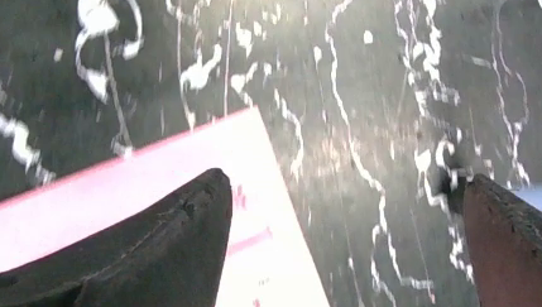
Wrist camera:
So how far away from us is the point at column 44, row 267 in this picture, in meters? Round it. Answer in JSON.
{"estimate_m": 0.09}
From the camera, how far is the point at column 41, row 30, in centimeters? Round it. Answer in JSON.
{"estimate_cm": 23}
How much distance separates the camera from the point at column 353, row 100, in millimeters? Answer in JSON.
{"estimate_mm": 268}
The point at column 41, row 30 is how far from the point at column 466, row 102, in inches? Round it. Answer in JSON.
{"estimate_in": 8}
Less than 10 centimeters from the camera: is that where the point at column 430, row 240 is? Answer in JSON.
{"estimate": false}
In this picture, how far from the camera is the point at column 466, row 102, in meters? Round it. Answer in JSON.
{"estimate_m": 0.28}
